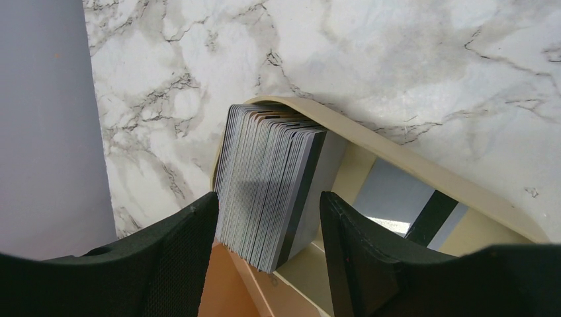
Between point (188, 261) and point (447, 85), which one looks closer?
point (188, 261)

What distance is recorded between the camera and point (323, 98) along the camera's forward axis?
0.188 m

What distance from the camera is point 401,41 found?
6.21 inches

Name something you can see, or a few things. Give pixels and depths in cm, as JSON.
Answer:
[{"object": "tan oval dish", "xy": [397, 158], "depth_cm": 13.9}]

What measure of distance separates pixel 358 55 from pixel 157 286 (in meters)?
0.157

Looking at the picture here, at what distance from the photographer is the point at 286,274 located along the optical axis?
0.178 metres

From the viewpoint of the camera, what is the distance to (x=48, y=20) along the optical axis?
321 millimetres

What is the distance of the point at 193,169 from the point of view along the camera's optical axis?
26.8 cm

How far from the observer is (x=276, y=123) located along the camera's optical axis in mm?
145

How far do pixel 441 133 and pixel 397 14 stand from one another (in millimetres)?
69

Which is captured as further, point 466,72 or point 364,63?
point 364,63

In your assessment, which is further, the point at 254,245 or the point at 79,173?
the point at 79,173

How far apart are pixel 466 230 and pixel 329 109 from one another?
0.338 ft

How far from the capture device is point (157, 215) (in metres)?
0.313

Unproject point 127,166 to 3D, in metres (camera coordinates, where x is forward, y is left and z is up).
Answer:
(0.327, 0.179, -0.005)

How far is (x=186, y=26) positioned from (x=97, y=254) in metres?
0.221

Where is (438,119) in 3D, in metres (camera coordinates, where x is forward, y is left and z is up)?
(0.155, -0.085, 0.023)

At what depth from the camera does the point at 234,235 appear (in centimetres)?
17.0
